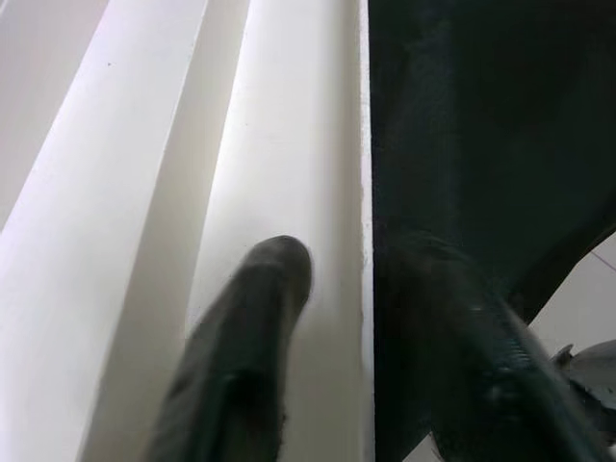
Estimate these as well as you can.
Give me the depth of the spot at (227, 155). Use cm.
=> About 15.0 centimeters.
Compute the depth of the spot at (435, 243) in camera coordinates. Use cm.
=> About 8.7 centimeters.
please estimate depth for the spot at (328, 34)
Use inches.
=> About 6.7 inches.
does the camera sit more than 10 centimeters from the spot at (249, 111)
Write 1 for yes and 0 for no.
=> 1
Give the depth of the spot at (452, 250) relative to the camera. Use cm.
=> About 8.1 centimeters.
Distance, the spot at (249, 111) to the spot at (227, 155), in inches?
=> About 0.9 inches.
